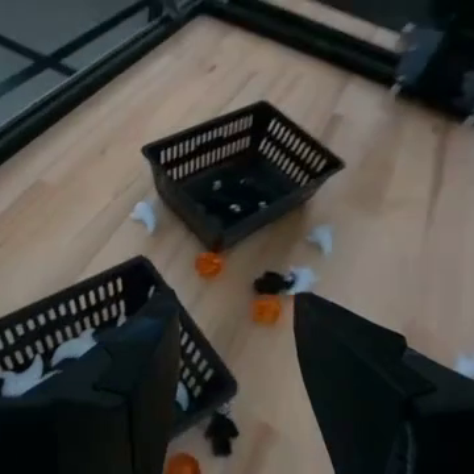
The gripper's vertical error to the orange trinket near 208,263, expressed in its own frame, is 8.5 cm down.
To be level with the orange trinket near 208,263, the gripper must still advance 23.2 cm.
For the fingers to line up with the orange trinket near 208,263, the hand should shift 1.1 cm to the left.
